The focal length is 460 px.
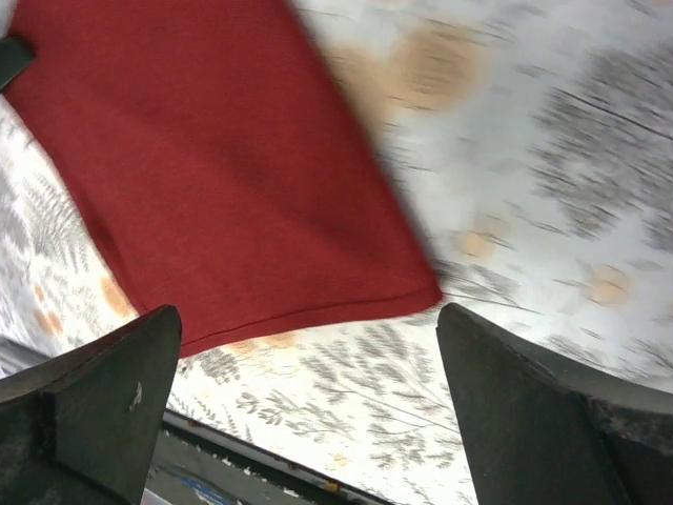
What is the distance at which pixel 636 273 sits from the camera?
156mm

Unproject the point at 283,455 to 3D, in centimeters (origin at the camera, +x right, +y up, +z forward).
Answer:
(-3.9, -14.8, 32.9)

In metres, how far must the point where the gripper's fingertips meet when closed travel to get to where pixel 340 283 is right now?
0.075

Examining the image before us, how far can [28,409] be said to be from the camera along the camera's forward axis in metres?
0.067

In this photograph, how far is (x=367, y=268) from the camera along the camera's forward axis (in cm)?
21.0

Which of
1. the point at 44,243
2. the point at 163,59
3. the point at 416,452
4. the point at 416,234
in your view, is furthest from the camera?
the point at 44,243

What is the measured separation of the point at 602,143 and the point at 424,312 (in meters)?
0.097

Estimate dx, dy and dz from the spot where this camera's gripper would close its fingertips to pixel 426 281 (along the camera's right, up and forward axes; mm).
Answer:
(47, 8, 49)

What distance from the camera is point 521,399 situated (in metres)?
0.091

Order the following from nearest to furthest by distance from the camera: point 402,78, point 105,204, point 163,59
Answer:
point 402,78
point 163,59
point 105,204

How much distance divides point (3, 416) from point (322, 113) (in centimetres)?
16.1

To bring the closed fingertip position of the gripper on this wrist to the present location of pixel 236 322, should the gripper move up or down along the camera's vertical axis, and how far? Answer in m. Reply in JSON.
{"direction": "down", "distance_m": 0.024}

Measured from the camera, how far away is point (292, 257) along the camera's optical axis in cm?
23.3

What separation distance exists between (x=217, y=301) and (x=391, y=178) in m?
0.150

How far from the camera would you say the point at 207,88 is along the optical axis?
220mm

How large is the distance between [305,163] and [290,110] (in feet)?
0.077

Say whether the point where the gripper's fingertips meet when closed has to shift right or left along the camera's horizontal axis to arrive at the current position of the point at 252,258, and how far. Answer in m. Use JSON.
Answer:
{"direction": "left", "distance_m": 0.037}

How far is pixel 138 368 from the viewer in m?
0.107

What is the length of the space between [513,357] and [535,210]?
3.32 inches

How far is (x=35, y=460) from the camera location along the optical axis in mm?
67

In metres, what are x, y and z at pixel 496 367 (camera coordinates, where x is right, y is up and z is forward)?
(0.035, -0.026, 0.102)

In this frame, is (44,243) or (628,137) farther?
(44,243)

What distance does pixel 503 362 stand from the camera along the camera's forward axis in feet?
0.324

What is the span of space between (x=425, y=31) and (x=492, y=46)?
2.4 cm

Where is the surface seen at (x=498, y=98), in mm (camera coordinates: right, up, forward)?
(55, 52, 157)

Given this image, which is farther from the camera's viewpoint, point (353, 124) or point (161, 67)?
point (161, 67)

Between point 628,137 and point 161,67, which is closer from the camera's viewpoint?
point 628,137
